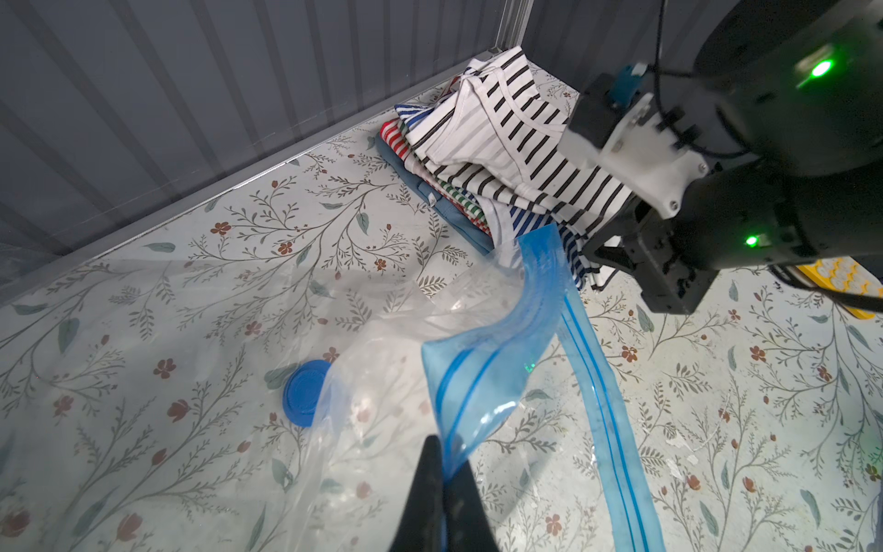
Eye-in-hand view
> is the round blue valve cap at (306, 391) thinner than 0.6 inches across
no
> what depth is the round blue valve cap at (306, 391) at
No need to be exact. Say it as you would aloud.
eleven inches
